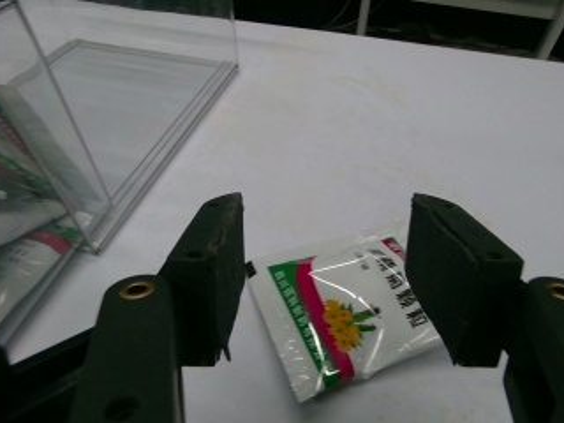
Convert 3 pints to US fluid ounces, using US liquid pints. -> 48 US fluid ounces
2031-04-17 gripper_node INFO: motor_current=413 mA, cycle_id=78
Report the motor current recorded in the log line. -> The recorded motor current is 413 mA.
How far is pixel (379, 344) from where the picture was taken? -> 15.0 centimetres
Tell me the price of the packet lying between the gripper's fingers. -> I can't tell what the packet costs from this photo.
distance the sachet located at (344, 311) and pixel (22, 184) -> 14.1 centimetres
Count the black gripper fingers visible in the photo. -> There are two black gripper fingers visible.
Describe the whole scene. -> A dark two-fingered gripper reaches over a white tabletop, with a shiny white packet printed in green, pinkish red and yellow lying between its fingers. To the left stands a clear, transparent box-like container with similar packets in it. The background beyond the table edge is dark, with some pale supports.
